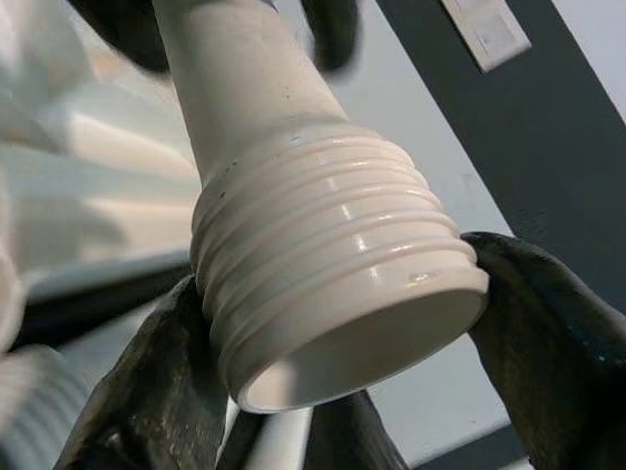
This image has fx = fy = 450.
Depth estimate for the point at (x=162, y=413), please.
I'd estimate 60 millimetres.
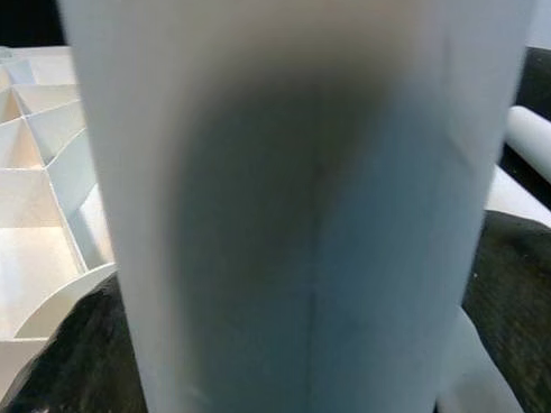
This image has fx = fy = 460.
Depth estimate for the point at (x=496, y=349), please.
I'd estimate 71 millimetres.
